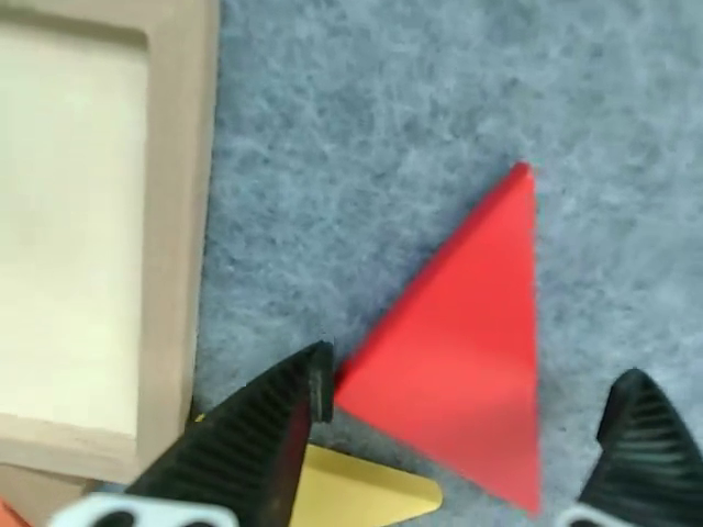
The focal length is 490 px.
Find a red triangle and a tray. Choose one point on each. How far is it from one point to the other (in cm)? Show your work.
Red triangle: at (462, 340), depth ~ 10.8 cm
Tray: at (181, 220), depth ~ 10.0 cm
Difference across the image ~ 6.4 cm
Depth difference = 10.8 - 10.0 = 0.8 cm
Distance = sqrt(difference across the image**2 + depth difference**2) = sqrt(6.4**2 + 0.8**2) = 6.4 cm
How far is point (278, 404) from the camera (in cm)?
9.7
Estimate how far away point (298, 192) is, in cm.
10.6
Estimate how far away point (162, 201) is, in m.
0.10
